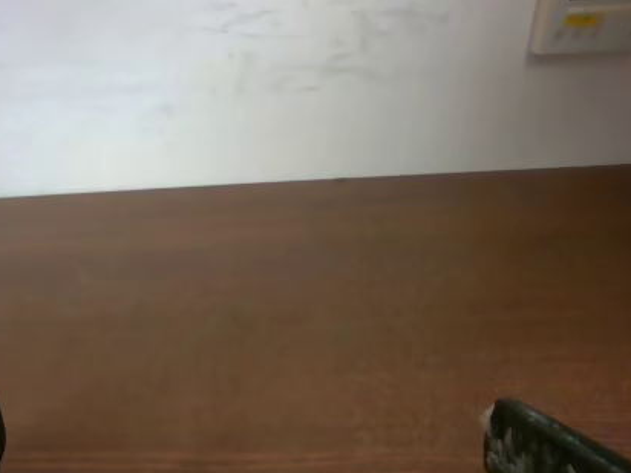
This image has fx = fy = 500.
Give an estimate of the distance between the spot at [201, 196] and the white wall panel near [628, 5].

51 centimeters

Pick the farther one: the spot at [526, 351] or the white wall panel near [628, 5].

the white wall panel near [628, 5]

The spot at [604, 346] is how far from the spot at [49, 58]?

59 centimeters

What's the as-the-crow-flies distance from the spot at [526, 351] to the spot at [227, 71]?

41 centimeters

What's the depth of the spot at [604, 346] in this frame?

38 centimeters

